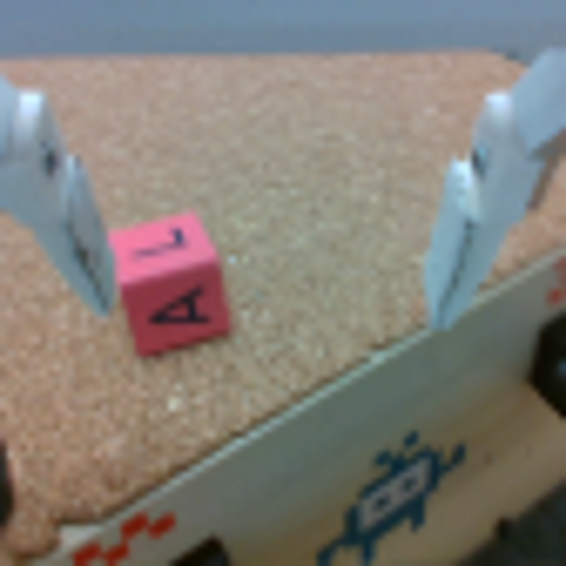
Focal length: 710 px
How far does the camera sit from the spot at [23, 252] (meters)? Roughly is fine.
Maybe 0.31 m.
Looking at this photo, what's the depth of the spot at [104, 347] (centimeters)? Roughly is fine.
It's about 27 cm away.
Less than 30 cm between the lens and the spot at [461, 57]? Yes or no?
No
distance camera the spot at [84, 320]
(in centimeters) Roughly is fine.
It's roughly 28 cm from the lens.
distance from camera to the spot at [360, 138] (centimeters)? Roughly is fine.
38 cm.
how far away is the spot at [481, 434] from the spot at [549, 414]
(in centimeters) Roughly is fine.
Looks like 6 cm.
